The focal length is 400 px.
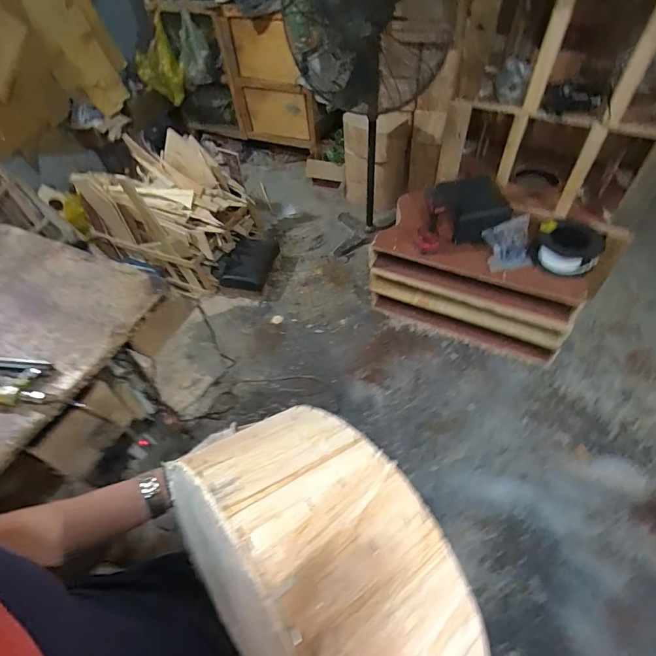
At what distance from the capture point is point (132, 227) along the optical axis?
1.802 metres

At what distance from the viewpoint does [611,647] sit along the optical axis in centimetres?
106.5

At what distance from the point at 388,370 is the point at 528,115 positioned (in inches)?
41.12

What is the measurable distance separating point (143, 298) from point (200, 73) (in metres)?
1.765

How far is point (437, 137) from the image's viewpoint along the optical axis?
195.6 centimetres

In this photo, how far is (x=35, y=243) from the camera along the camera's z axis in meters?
1.092

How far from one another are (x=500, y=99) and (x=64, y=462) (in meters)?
1.642

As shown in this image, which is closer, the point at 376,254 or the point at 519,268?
the point at 519,268

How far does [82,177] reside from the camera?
5.342 feet

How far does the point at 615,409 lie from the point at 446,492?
0.705 m

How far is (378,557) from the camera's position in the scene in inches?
11.63

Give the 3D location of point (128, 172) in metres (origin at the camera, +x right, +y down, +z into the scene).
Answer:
(-1.052, -0.822, 2.098)

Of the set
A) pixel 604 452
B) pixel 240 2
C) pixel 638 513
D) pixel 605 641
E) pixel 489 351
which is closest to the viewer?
pixel 605 641

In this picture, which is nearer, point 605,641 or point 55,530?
point 55,530

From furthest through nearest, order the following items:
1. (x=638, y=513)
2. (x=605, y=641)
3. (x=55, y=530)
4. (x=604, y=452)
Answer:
(x=604, y=452), (x=638, y=513), (x=605, y=641), (x=55, y=530)

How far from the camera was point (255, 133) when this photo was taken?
92.35 inches

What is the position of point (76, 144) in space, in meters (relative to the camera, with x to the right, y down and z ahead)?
(-1.259, -0.916, 1.989)

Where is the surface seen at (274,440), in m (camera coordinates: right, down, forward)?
(-0.051, 0.106, 0.375)

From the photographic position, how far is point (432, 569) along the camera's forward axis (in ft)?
1.002

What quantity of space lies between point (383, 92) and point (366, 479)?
6.666 feet

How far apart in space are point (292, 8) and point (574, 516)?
2.185m

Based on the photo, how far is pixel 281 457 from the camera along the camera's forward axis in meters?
0.351

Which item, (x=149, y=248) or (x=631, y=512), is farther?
(x=149, y=248)
